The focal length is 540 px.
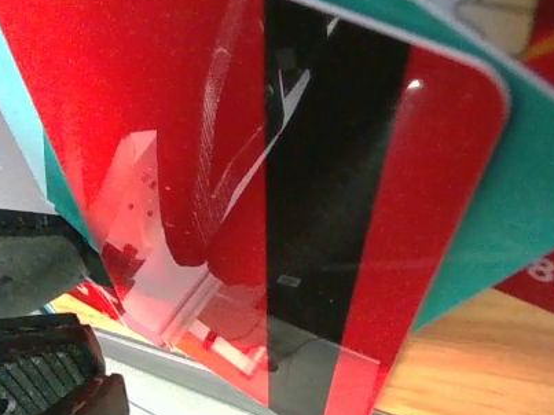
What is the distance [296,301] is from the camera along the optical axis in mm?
70

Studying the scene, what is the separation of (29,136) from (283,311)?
49mm

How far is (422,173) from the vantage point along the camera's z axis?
0.139ft

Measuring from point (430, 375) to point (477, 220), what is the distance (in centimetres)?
2.9

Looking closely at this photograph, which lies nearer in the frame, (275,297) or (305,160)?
(305,160)

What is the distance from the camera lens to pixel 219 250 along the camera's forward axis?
72mm

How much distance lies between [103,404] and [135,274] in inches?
0.98

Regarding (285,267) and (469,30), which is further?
(285,267)

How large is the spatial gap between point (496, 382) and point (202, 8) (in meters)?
0.048

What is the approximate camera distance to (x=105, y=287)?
11.8 cm

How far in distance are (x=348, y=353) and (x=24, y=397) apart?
2.20 inches

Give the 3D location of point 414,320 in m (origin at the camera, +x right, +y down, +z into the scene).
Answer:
(0.015, 0.012, 0.058)

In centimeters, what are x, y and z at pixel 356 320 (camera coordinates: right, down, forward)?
(0.9, 1.3, 6.4)

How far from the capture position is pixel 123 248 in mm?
95

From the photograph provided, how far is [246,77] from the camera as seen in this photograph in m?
0.046

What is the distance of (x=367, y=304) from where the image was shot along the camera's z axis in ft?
0.198

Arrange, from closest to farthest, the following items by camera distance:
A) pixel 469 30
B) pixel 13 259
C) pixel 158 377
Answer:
pixel 469 30 < pixel 13 259 < pixel 158 377

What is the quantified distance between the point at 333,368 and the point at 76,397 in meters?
0.038

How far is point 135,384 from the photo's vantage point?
0.213 metres

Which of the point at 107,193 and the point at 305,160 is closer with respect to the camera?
the point at 305,160

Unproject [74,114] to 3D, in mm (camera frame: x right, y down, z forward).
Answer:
(-26, -12, 70)

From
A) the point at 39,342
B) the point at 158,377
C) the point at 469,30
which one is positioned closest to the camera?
the point at 469,30

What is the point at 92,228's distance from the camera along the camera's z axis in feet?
0.324
